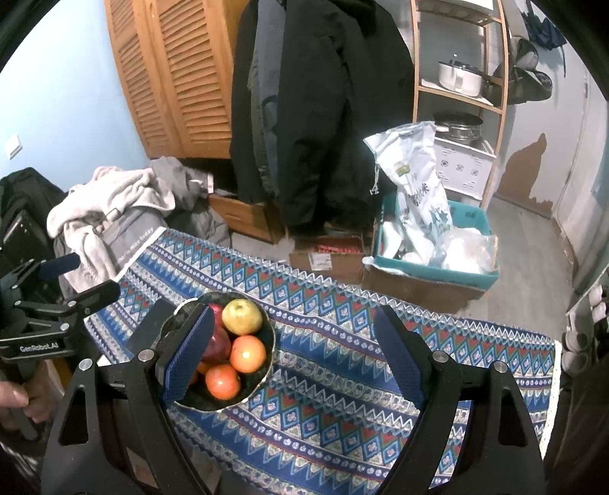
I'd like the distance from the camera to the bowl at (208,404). 0.33 m.
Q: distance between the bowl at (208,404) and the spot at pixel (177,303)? 0.26 m.
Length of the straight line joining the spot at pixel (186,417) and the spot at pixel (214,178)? 1.05 m.
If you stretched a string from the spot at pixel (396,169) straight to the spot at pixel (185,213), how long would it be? 0.85 m.
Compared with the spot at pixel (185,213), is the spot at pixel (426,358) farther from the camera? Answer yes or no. No.
